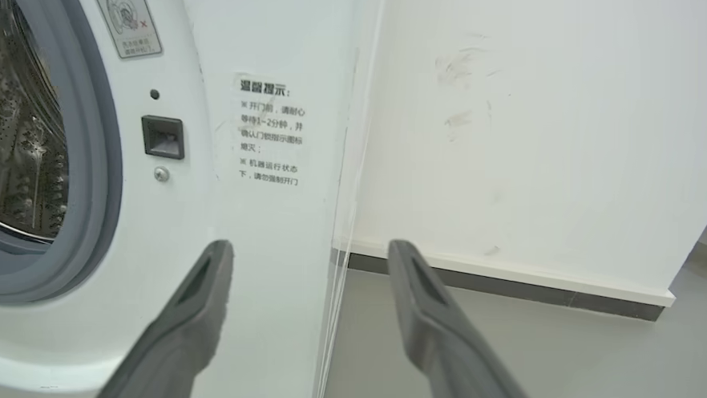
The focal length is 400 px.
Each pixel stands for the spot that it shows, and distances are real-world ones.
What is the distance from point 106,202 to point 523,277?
0.840 metres

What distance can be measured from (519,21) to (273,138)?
0.658 meters

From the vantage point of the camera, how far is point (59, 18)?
0.606ft

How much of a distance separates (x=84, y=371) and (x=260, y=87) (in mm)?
296

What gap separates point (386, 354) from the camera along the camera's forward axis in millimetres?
714

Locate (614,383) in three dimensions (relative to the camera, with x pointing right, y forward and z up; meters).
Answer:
(0.467, 0.728, -0.332)

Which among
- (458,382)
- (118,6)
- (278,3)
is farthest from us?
(118,6)

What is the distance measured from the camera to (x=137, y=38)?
187mm

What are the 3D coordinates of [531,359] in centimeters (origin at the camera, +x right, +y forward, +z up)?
(33.2, 75.4, -30.1)

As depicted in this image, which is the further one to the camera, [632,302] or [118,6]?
[632,302]

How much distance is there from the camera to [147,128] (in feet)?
0.666

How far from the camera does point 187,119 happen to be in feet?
0.661

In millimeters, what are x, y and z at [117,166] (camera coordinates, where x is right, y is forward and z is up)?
(-141, 222, 20)

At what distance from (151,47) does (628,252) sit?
0.934 metres

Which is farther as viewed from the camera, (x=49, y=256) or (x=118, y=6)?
(x=49, y=256)

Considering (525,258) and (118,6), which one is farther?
(525,258)

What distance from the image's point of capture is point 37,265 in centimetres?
26.0

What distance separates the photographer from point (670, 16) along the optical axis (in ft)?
2.209

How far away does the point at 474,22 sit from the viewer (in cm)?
71.0

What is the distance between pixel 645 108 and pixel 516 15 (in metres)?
0.275

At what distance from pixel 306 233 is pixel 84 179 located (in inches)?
5.57

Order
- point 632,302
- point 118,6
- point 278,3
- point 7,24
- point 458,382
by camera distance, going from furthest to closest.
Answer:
1. point 632,302
2. point 7,24
3. point 118,6
4. point 278,3
5. point 458,382

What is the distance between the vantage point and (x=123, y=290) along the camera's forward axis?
10.35 inches
